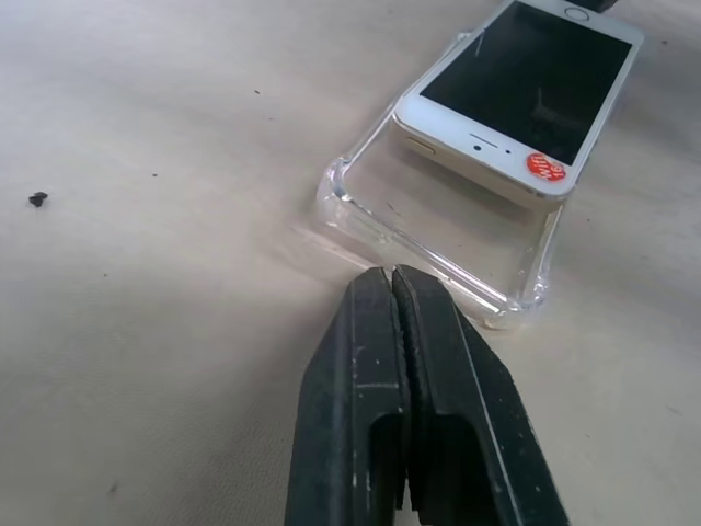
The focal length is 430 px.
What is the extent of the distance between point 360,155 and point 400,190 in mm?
17

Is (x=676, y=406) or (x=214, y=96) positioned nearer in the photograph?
(x=676, y=406)

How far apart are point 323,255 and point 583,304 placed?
2.70 inches

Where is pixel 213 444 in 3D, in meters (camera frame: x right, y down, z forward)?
(-0.026, 0.034, 0.082)

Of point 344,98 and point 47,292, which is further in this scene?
point 344,98

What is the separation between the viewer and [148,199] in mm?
110

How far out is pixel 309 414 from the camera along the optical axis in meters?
0.059

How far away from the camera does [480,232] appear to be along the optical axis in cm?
12.1

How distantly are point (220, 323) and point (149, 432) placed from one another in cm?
2.5

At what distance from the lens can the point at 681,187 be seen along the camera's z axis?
0.480ft

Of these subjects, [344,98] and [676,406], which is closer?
[676,406]

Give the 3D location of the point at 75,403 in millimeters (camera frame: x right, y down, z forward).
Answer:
(-53, 27, 83)

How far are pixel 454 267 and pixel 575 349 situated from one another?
0.035 metres

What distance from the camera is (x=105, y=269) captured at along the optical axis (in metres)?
0.099

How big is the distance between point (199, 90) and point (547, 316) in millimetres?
120

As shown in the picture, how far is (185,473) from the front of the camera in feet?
0.257

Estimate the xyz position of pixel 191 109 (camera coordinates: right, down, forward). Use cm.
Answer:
(-4.8, -4.6, 12.9)

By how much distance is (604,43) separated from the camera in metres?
0.160

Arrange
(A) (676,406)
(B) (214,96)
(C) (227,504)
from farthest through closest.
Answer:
(B) (214,96), (A) (676,406), (C) (227,504)

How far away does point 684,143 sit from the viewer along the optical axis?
162 mm

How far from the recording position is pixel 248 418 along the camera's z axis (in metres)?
0.085

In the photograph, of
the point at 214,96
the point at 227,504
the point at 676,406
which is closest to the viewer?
the point at 227,504
